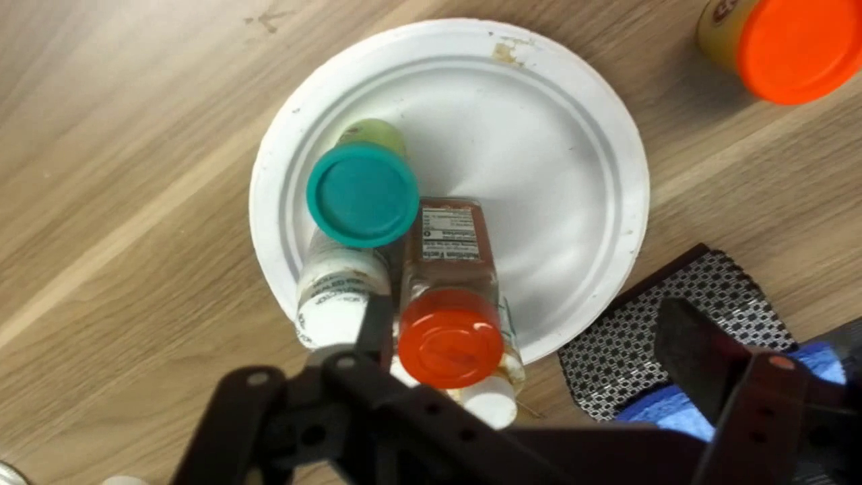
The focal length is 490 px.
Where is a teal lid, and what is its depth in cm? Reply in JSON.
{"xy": [363, 196], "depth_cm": 22.5}
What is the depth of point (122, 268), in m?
0.306
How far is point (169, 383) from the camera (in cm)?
35.6
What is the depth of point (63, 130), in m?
0.262
